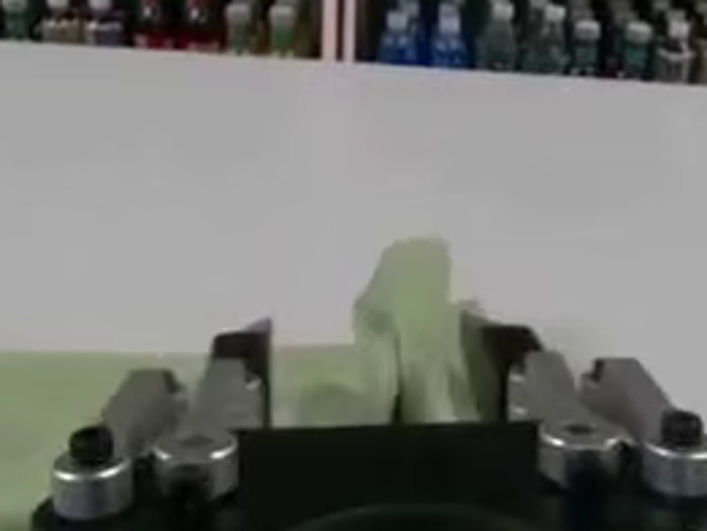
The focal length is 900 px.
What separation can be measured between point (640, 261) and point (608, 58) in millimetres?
1085

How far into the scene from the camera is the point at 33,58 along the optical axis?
585mm

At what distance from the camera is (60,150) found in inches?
18.83

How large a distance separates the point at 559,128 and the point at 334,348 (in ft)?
0.813

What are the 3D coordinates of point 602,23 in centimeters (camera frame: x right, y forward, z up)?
(41.6, 145.9, 40.4)

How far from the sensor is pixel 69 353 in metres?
0.341

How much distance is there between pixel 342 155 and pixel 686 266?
0.609ft

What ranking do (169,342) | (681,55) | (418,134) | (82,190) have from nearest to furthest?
1. (169,342)
2. (82,190)
3. (418,134)
4. (681,55)

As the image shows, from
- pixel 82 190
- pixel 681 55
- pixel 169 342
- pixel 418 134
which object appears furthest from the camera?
pixel 681 55

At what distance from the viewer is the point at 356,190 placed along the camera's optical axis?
1.478 feet

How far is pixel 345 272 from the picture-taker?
39.0 centimetres

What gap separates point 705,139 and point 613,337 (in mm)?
210

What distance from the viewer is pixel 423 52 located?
1425mm

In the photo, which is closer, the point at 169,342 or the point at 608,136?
the point at 169,342

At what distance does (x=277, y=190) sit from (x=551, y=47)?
1037 millimetres

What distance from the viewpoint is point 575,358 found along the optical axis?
0.345m

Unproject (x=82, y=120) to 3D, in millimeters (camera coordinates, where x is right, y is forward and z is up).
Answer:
(-152, 508, 82)

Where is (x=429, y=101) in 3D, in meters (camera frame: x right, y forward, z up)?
(0.047, 0.544, 0.100)

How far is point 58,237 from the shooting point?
407mm

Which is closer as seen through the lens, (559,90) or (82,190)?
(82,190)

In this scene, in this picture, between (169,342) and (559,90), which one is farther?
(559,90)

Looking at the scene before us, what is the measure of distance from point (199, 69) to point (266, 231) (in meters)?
0.207

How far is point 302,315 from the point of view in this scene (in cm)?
36.5
